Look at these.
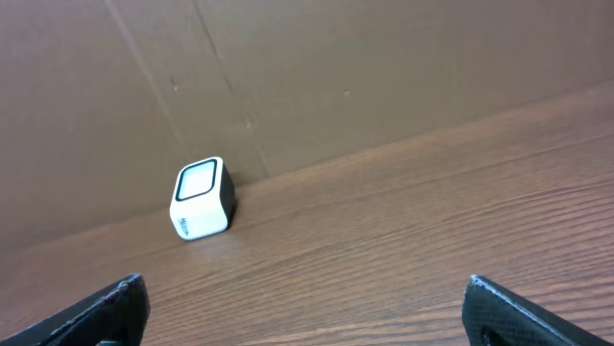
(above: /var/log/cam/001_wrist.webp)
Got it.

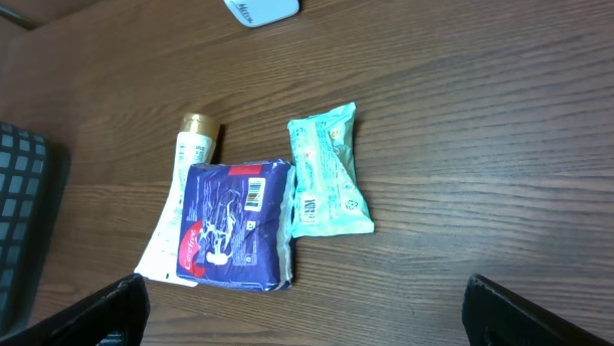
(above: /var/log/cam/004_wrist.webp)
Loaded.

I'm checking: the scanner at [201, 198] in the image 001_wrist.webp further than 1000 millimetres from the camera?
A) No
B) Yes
A
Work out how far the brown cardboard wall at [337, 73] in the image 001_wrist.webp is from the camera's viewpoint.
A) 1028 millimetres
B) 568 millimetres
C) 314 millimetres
B
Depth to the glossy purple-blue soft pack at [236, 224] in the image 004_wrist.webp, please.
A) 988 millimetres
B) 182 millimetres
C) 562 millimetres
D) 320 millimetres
D
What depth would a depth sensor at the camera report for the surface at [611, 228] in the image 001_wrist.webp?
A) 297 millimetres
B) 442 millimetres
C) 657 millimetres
A
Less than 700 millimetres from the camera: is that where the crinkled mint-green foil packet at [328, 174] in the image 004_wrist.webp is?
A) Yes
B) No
A
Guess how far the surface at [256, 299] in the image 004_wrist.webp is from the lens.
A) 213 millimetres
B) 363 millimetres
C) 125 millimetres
B
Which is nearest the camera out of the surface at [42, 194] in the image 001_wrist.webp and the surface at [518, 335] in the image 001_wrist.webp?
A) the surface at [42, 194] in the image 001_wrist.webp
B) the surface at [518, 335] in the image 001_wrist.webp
B
